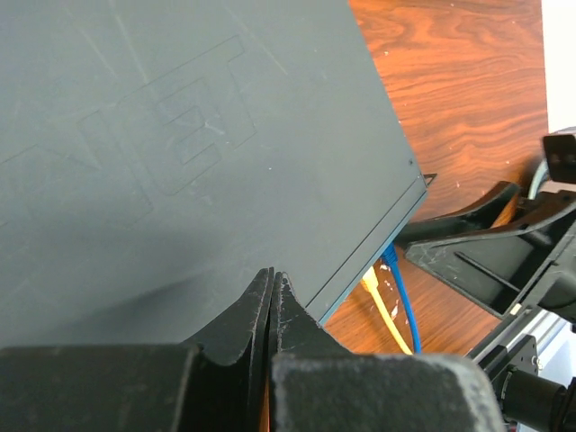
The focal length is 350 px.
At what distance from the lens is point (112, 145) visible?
0.490ft

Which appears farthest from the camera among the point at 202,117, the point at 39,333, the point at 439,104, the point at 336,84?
the point at 439,104

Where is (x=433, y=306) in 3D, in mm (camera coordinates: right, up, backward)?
(150, -94, -374)

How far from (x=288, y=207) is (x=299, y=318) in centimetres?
11.8

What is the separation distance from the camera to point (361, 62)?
0.234m

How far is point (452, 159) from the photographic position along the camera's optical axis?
38.3cm

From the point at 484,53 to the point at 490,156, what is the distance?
0.122m

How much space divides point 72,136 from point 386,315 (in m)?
0.255

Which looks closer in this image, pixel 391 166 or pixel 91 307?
pixel 91 307

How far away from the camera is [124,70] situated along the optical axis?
0.494ft

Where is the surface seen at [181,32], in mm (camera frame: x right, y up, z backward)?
(-53, 88, -164)

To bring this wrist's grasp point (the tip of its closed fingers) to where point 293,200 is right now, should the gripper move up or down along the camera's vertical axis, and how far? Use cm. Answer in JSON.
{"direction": "up", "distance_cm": 3.5}

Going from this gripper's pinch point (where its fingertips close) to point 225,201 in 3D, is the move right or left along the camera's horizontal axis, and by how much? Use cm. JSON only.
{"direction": "left", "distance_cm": 2.7}

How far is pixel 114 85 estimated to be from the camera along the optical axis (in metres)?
0.149

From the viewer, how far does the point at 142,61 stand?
0.508 ft

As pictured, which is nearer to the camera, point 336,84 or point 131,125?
point 131,125

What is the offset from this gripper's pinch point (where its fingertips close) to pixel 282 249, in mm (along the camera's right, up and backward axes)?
(1, 7, -56)

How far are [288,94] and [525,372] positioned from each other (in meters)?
0.482

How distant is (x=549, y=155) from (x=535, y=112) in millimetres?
280

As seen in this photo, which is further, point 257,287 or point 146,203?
point 146,203

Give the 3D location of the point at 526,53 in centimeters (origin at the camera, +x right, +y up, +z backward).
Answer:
(32.5, 23.0, -48.3)

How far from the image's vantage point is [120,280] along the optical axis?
154 millimetres

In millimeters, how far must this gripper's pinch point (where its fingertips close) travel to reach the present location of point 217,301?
49

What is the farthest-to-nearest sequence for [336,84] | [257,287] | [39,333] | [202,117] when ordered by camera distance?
[336,84] → [202,117] → [39,333] → [257,287]

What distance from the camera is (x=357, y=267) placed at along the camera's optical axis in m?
0.242

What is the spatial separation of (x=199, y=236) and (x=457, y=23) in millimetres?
378

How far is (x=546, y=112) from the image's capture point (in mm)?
532
